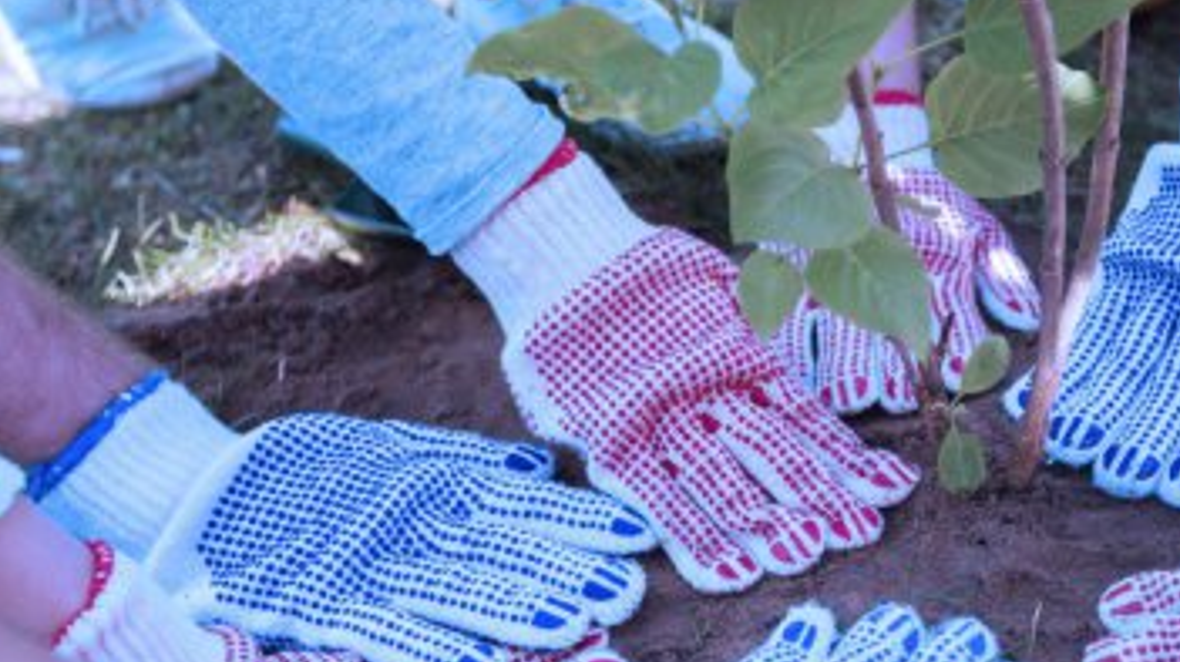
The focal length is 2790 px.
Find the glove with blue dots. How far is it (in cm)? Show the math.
Location: (354, 535)
Opposite edges: (38, 468), (637, 596)
Size in pixels = √((637 − 38)² + (596 − 468)²) = 613 px
Actual size ≈ 21.3 cm
Distance from the camera = focal length × actual size / size in pixels = 2790 × 21.3 / 613 = 96.9 cm
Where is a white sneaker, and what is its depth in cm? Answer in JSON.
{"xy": [630, 11], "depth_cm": 125.3}
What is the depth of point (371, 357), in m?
1.139
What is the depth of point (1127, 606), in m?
0.930
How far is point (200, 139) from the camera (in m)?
1.356
